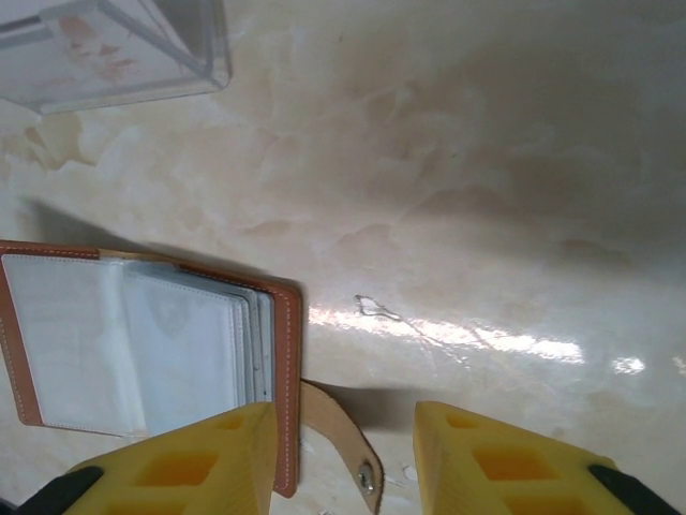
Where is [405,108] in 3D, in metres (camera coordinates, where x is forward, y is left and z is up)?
(0.126, -0.019, 0.046)

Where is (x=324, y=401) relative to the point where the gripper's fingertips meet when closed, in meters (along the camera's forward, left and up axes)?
(0.077, 0.008, -0.021)

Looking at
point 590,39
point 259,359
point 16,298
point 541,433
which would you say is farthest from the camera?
point 16,298

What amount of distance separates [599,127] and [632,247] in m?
0.034

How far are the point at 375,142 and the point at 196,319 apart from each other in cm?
9.9

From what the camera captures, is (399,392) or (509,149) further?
(399,392)

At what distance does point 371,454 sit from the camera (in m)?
0.145

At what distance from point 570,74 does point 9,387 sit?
358mm

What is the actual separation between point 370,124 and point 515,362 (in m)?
0.089

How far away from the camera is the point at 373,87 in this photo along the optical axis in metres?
0.128

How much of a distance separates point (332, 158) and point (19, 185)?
0.174m

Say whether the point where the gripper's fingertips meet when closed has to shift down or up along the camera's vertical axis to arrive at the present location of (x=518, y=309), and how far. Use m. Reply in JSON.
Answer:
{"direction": "up", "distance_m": 0.021}

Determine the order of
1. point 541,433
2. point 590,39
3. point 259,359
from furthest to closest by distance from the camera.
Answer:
point 259,359 → point 541,433 → point 590,39

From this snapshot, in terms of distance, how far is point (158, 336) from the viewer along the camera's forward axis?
0.181m

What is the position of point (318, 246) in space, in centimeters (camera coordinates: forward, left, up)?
(15.2, 0.9, 0.6)

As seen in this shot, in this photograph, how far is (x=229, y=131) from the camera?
0.499 ft

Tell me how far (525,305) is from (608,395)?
3.7 centimetres

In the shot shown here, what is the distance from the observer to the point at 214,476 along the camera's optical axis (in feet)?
0.200

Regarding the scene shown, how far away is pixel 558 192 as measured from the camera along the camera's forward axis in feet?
0.382

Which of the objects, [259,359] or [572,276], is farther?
[259,359]

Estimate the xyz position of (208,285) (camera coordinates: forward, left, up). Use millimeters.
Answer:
(167, 53, -9)

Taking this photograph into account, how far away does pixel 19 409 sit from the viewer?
0.220 meters

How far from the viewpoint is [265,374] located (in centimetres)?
17.1

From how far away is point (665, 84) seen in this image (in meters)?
0.100

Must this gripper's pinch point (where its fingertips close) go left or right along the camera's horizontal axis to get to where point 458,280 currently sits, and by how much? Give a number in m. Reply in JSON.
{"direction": "right", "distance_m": 0.036}

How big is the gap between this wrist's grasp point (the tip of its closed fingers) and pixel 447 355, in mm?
63
